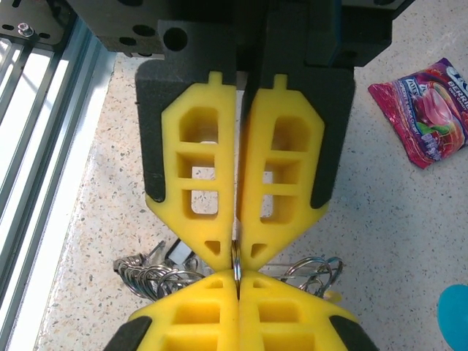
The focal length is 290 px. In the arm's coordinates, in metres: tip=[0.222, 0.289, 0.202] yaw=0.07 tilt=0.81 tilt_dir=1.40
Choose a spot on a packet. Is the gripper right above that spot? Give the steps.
Packet: at (425, 104)
Spot straight below the gripper: (190, 278)
Error right in the image: about 0.287 m
Error up in the image: about 0.208 m
Image right, in the arm's axes = (cos(yaw), sin(yaw)) = (cos(0.07), sin(0.07)) = (0.998, 0.070)
Image up, in the arm's axes = (-sin(yaw), cos(yaw)) = (-0.070, 0.998)
Move = error right * image right + error up * image up = 0.287 * (0.998, 0.070) + 0.208 * (-0.070, 0.998) = (0.272, 0.228) m
Target = tip + move = (0.222, 0.289) + (0.272, 0.228) = (0.494, 0.517) m
Distance to move = sqrt(0.272^2 + 0.228^2) = 0.355 m
Lined up (within 0.02 m)? 0.355 >= 0.02, so no
